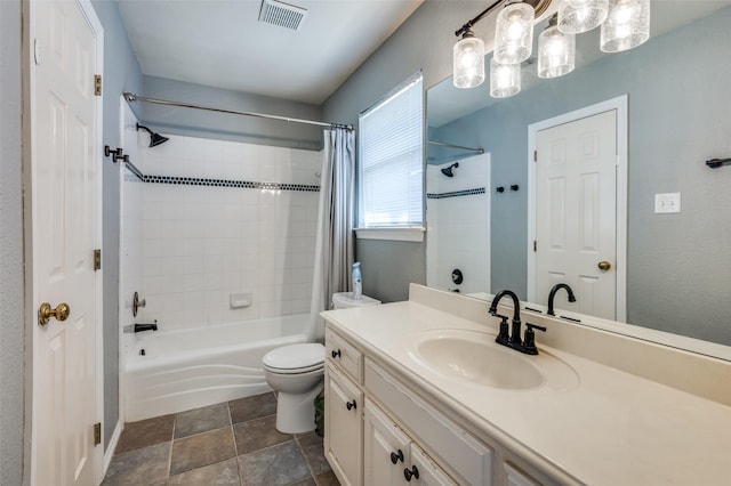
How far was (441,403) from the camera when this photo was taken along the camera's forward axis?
797 millimetres

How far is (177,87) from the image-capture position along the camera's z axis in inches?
109

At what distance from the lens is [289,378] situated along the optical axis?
1862 millimetres

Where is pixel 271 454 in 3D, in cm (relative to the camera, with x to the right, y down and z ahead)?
(-51, 115, 173)

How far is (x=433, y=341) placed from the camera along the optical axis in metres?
1.23

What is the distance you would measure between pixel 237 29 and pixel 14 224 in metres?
1.79

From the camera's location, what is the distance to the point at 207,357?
7.26 feet

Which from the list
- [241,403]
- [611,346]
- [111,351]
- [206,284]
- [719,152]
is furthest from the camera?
[206,284]

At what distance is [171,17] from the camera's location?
6.36ft

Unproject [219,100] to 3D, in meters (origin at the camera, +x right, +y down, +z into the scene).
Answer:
(-1.33, -1.30, 2.91)

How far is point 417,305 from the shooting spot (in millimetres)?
1739

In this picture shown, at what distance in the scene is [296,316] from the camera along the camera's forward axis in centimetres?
317

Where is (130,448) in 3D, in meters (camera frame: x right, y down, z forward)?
(-1.30, 1.14, 1.76)

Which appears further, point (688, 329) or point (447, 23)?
point (447, 23)

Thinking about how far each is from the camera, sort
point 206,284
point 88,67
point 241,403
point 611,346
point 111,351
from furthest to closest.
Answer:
1. point 206,284
2. point 241,403
3. point 111,351
4. point 88,67
5. point 611,346

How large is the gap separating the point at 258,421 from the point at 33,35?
2.08 m

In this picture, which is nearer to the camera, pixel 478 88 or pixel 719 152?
pixel 719 152

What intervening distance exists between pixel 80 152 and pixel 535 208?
5.98ft

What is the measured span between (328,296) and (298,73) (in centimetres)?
183

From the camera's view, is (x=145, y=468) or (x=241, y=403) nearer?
(x=145, y=468)

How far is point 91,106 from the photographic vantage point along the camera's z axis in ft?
4.65

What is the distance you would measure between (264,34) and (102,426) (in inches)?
94.4

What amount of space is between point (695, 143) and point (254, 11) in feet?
7.05
